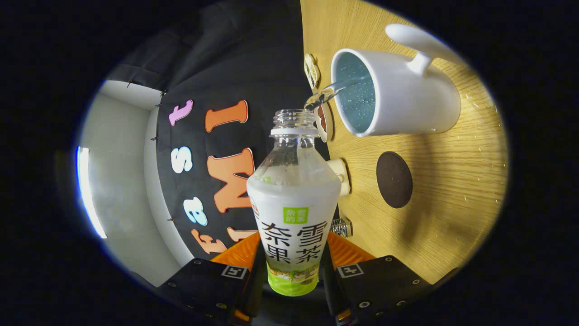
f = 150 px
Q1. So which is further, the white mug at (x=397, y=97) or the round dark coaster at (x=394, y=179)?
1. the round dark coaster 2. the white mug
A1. 1

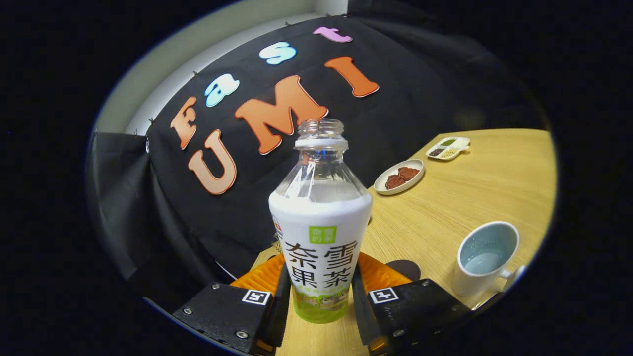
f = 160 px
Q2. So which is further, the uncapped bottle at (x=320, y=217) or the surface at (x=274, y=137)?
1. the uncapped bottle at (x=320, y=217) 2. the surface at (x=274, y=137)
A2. 2

